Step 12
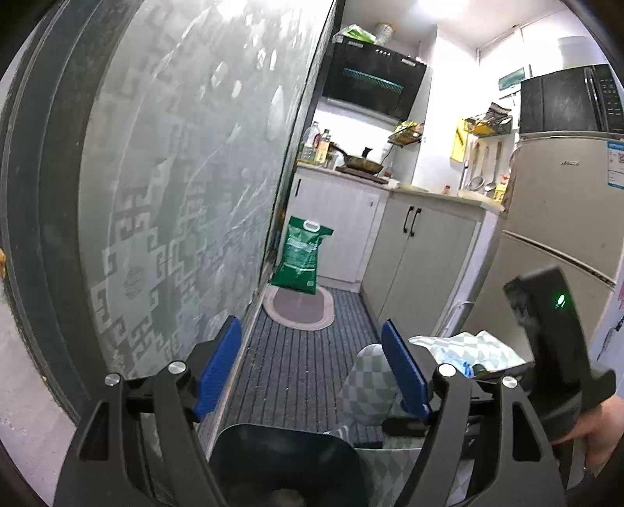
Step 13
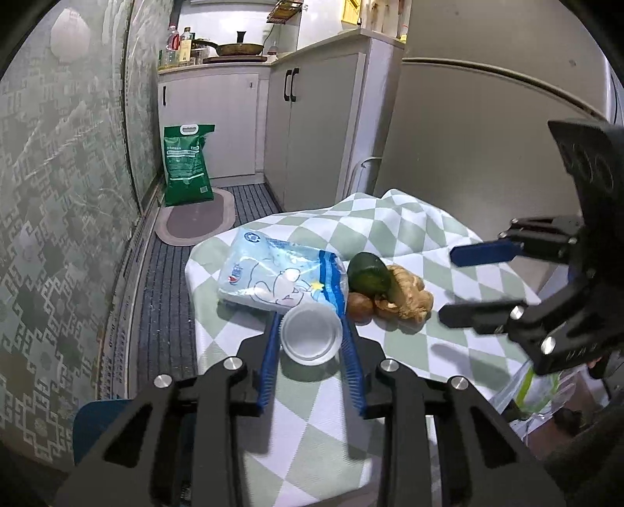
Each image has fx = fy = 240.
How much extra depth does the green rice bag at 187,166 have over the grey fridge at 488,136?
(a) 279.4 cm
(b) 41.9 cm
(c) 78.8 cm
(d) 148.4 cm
c
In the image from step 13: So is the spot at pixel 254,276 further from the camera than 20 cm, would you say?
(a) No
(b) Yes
a
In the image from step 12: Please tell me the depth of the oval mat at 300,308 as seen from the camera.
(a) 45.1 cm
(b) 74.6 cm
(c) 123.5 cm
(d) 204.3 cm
c
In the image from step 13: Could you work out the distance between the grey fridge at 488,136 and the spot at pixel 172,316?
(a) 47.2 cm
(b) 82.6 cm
b
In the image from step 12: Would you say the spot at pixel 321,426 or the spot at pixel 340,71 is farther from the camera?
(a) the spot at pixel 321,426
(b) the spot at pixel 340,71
b
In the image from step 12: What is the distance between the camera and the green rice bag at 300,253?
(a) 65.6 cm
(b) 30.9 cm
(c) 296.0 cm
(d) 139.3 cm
d
